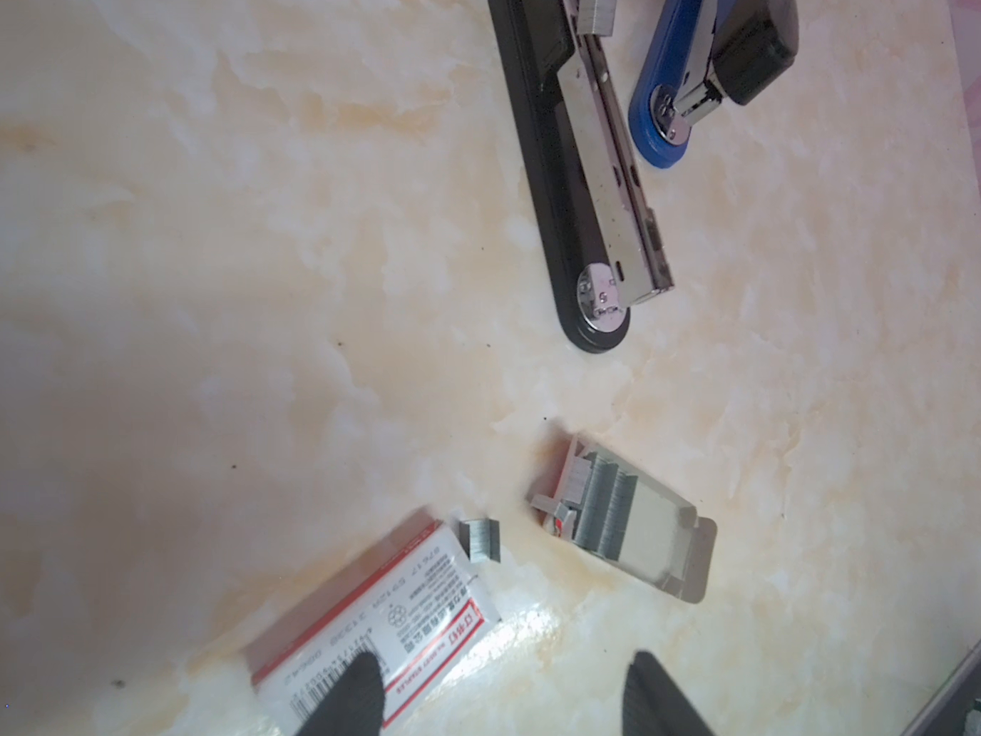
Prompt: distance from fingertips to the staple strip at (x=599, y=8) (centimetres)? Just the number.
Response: 22.4

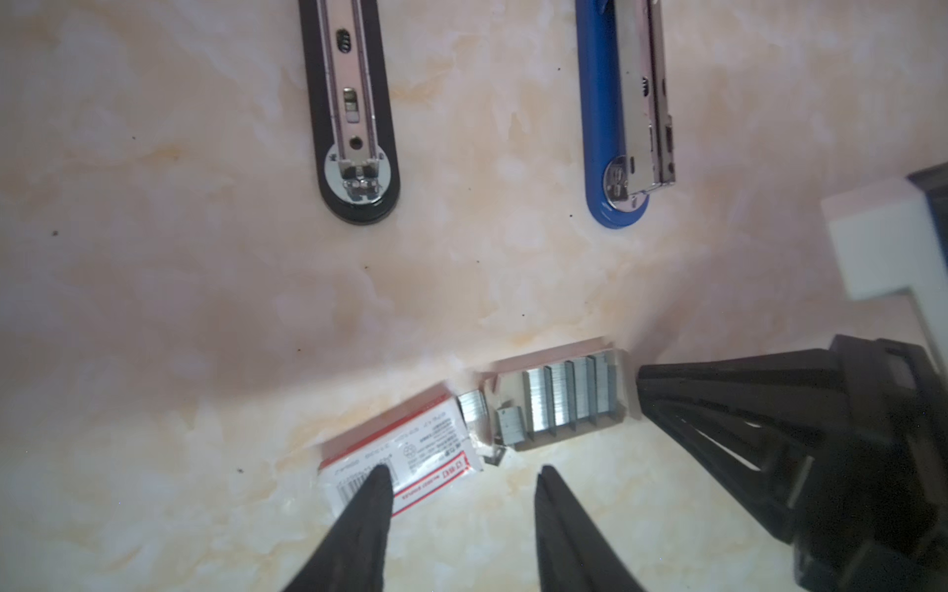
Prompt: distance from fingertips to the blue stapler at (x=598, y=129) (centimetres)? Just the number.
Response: 17.4

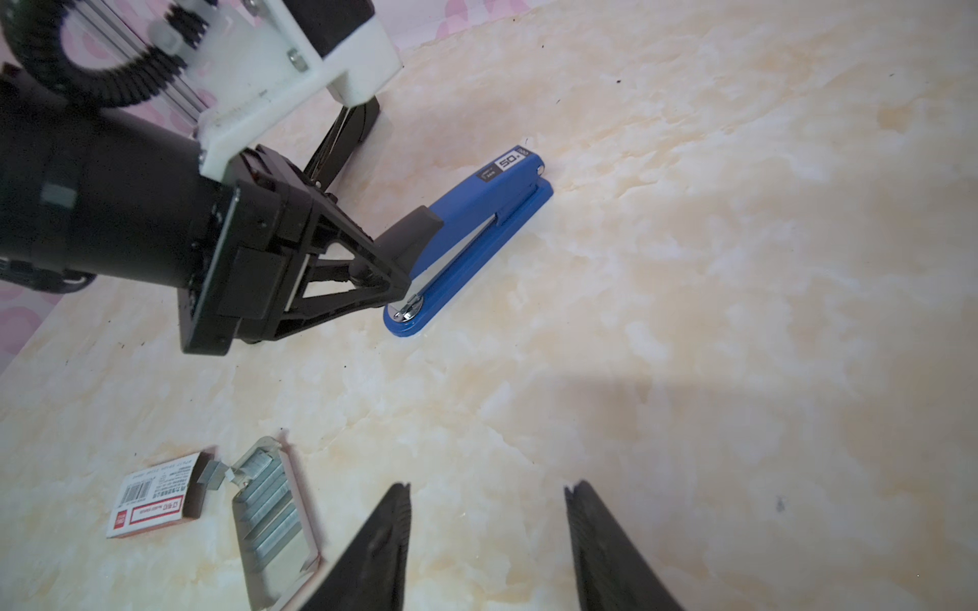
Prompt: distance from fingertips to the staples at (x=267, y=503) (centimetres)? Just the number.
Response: 18.7

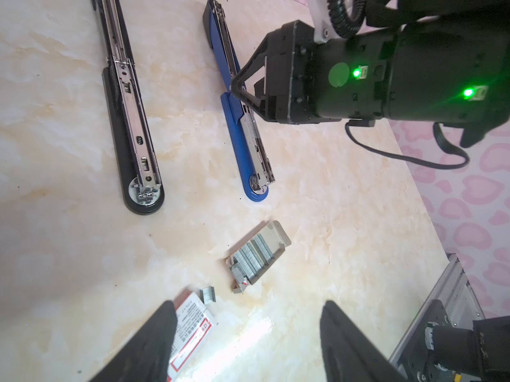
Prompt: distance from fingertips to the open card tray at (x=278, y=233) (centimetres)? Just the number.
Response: 20.2

